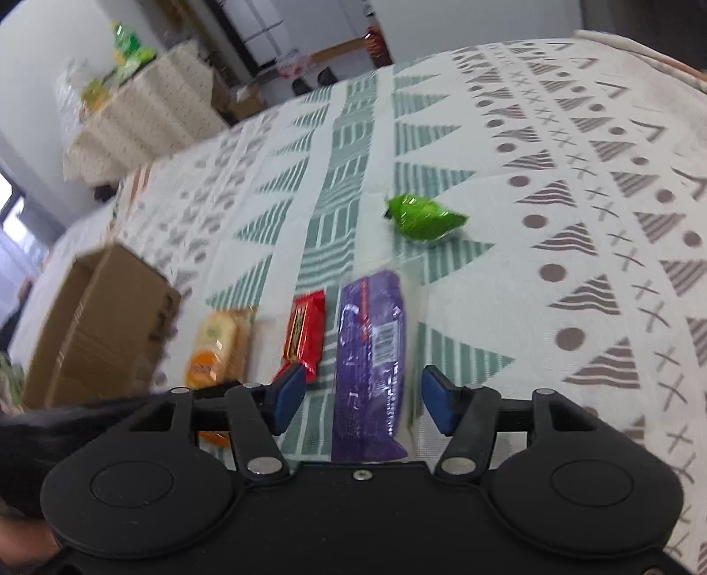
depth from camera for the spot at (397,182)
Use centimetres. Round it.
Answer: 28
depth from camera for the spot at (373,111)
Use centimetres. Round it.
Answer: 39
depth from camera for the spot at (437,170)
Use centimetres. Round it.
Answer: 28
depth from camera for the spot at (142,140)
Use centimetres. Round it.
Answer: 72
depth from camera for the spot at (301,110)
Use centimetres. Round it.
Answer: 50
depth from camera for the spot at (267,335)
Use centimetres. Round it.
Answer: 24
